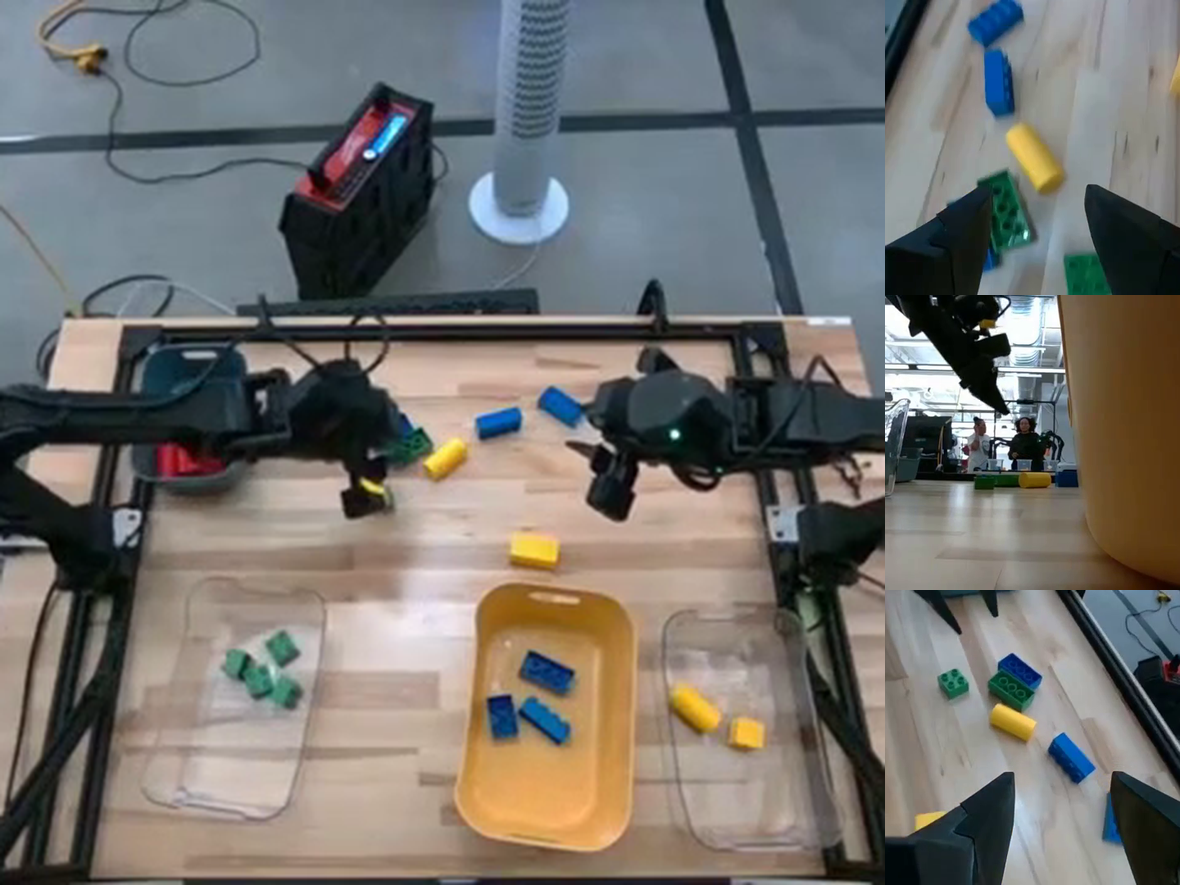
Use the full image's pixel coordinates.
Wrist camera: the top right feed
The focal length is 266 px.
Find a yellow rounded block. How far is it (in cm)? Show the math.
Location: (1033, 157)
Edges: (1021, 166), (1048, 148)
Size in the image = √((1048 - 1021)² + (166 - 148)²) = 32 px
Real size ≈ 3.0 cm
Depth = focal length · real size / size in the image = 266 · 3.0 / 32 = 24.9 cm
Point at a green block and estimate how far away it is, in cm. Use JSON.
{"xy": [1008, 210], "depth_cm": 23.1}
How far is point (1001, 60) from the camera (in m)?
0.28
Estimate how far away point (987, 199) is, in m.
0.09
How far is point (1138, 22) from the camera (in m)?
0.29
